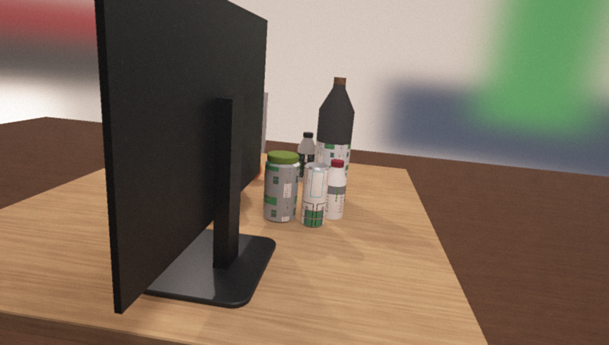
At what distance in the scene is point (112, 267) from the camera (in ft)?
1.173

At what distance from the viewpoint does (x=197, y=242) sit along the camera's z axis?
695 millimetres

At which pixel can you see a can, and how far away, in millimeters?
[314,194], 797 millimeters

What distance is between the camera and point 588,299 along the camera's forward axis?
212.0cm

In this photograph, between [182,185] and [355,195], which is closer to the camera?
[182,185]

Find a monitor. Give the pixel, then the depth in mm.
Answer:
(181, 147), 456 mm

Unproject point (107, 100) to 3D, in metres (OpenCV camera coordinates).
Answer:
(-0.162, -0.059, 0.315)

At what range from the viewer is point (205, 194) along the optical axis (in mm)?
550

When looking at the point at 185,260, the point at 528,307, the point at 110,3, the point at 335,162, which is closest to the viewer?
the point at 110,3

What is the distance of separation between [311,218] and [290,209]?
0.050 m

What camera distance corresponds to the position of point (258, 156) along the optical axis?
836 mm

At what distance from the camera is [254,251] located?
68.1 cm

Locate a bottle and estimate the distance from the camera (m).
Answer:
(306, 152), 1.103 m

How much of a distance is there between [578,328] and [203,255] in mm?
2017

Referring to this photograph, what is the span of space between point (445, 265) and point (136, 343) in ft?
1.723

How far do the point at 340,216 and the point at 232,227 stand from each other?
0.334 metres

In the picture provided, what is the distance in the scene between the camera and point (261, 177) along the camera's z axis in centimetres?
114.7

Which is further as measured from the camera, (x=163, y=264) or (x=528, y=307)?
(x=528, y=307)

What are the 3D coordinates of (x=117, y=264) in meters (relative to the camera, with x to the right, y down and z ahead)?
(-0.174, 0.085, 0.356)

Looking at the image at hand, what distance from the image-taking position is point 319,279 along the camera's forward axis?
626mm
